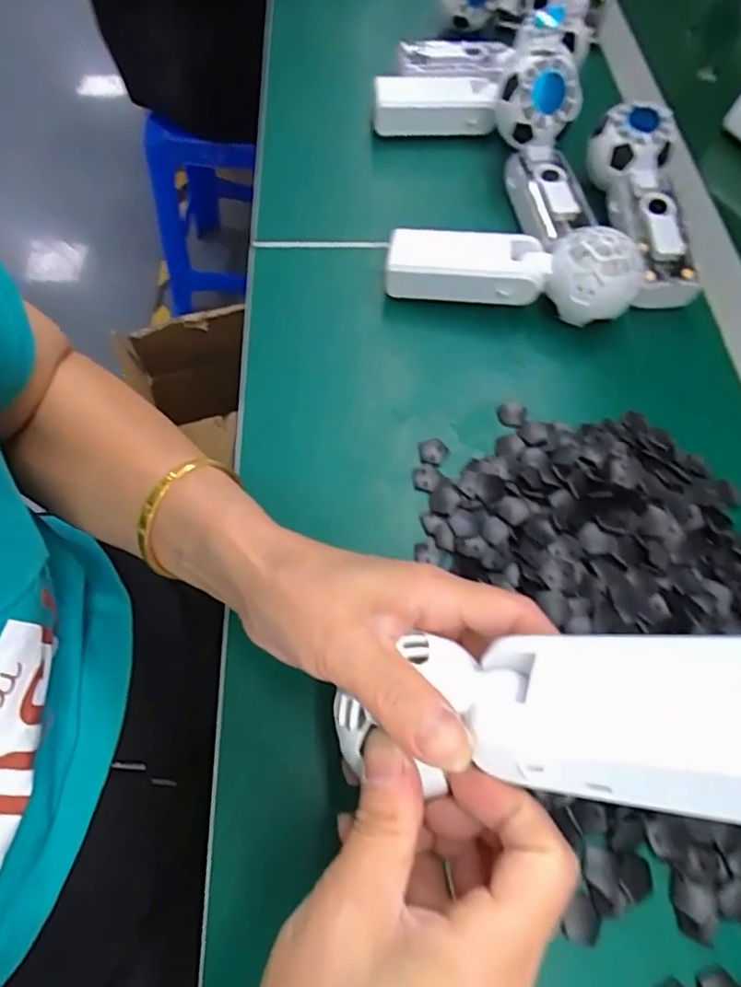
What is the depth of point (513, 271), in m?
0.360
